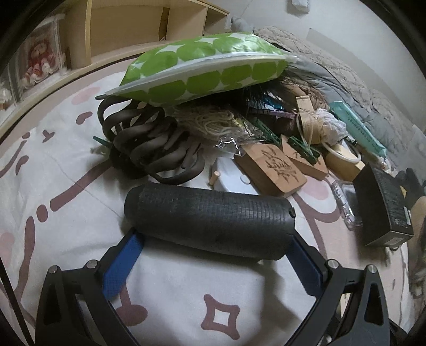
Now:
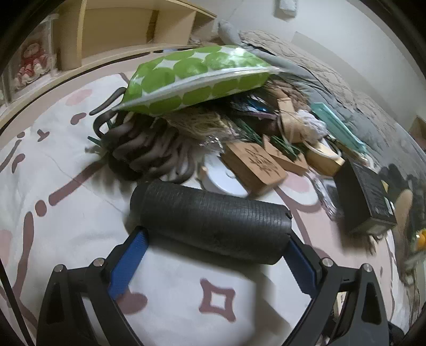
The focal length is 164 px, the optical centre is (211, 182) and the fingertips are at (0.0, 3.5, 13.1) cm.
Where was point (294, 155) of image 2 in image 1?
[313, 158]
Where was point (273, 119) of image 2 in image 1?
[291, 118]
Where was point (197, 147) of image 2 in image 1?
[210, 148]
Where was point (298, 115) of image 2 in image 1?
[317, 114]
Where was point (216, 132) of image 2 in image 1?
[230, 132]
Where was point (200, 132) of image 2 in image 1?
[212, 131]
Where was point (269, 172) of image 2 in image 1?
[287, 178]
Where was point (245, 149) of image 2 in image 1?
[262, 151]
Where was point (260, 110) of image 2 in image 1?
[278, 108]
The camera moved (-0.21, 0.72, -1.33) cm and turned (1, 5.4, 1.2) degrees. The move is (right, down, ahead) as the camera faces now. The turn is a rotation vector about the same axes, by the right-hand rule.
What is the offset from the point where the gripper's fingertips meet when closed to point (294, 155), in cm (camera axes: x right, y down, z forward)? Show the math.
In image 1: (313, 158)
Lens distortion: too large to triangulate
Depth by eye ≈ 20.6 cm
Right of the camera ≈ 11.5 cm
Down from the camera ≈ -3.7 cm
From the fingertips = (right, down, depth) − fingertips = (11.5, -3.7, 20.6) − (0.0, 3.5, 13.1) = (11.5, -7.2, 7.5) cm
Between the fingers? no
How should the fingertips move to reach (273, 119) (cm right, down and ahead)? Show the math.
In image 1: (291, 118)
Lens distortion: too large to triangulate
Depth by eye ≈ 22.8 cm
Right of the camera ≈ 9.5 cm
Down from the camera ≈ -9.8 cm
From the fingertips = (right, down, depth) − fingertips = (9.5, -9.8, 22.8) − (0.0, 3.5, 13.1) = (9.5, -13.3, 9.7) cm
Between the fingers? no
